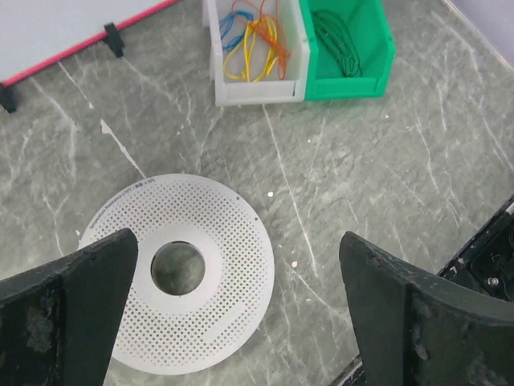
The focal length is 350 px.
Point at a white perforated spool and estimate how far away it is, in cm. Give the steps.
Pixel: (181, 273)
Endpoints: (155, 177), (211, 365)
Span in pixels = √((211 - 155)² + (365 - 177)²) = 196 px
Real span ≈ 19.7 cm
Depth = focal length · real span / span in pixels = 350 · 19.7 / 196 = 35.2 cm
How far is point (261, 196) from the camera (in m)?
0.46
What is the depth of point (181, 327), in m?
0.34
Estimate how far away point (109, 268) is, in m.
0.12
